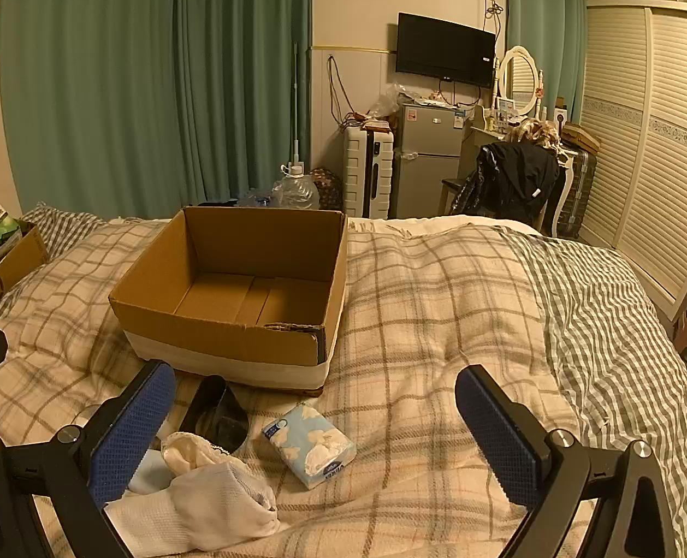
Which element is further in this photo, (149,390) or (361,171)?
(361,171)

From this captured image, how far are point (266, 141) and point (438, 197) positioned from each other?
1.22 metres

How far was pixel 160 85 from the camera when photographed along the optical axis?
1.59 m

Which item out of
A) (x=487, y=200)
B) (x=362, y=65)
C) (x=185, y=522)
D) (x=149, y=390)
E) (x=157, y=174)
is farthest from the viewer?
(x=362, y=65)

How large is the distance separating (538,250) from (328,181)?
1675mm

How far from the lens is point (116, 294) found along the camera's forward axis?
27.8cm

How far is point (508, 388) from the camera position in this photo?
296 millimetres

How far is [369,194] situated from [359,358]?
5.675ft

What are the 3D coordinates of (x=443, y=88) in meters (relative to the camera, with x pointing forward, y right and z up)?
(1.994, 0.719, 1.304)

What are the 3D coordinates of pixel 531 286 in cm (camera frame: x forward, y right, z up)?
(40.9, 25.6, -1.2)

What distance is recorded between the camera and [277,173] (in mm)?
2300

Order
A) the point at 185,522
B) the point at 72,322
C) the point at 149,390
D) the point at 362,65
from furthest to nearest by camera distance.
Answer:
the point at 362,65, the point at 72,322, the point at 185,522, the point at 149,390

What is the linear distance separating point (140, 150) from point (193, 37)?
37.69 inches

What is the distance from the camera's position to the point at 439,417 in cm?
27.4

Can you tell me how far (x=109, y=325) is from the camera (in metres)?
0.35

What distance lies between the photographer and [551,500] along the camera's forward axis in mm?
47

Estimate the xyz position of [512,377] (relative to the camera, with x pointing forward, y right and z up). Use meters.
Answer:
(0.315, 0.180, -0.105)

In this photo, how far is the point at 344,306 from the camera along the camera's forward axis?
1.369 feet

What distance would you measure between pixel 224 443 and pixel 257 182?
2.26 metres

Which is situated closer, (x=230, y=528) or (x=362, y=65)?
(x=230, y=528)

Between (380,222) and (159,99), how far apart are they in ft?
5.67

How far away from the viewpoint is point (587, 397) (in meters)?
0.31

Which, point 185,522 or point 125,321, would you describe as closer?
point 185,522
